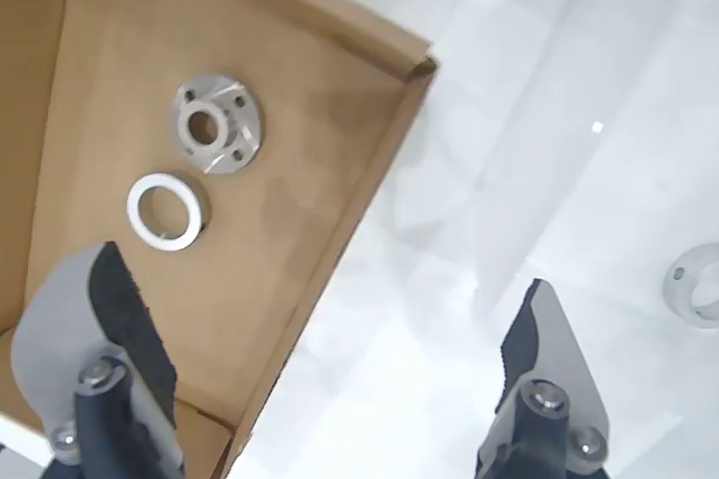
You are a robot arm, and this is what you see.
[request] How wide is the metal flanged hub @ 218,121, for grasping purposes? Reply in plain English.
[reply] The real width of the metal flanged hub @ 218,121 is roughly 47 millimeters.
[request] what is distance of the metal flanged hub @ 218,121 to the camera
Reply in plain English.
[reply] From the look of it, the metal flanged hub @ 218,121 is 216 millimeters from the camera.
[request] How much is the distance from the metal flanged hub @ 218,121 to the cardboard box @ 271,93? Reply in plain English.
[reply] Taking depth into account, the metal flanged hub @ 218,121 and the cardboard box @ 271,93 are 35 millimeters apart.
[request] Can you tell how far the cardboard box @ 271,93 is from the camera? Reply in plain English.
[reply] From the lens, the cardboard box @ 271,93 is about 225 millimeters away.
